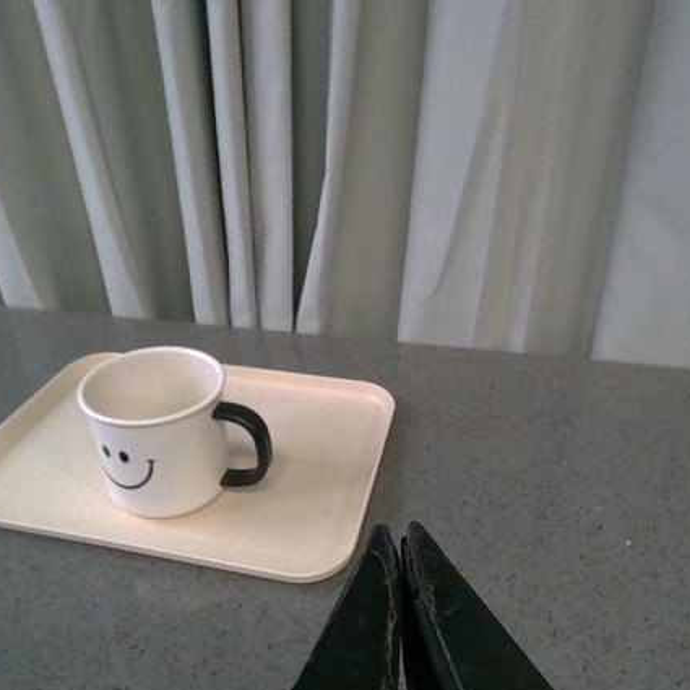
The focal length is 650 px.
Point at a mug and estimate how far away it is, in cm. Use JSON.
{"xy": [156, 434], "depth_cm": 39.3}
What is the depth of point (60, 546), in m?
0.428
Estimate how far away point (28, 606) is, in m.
0.385
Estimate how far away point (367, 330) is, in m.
0.689
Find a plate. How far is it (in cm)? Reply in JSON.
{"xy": [289, 528], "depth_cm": 44.0}
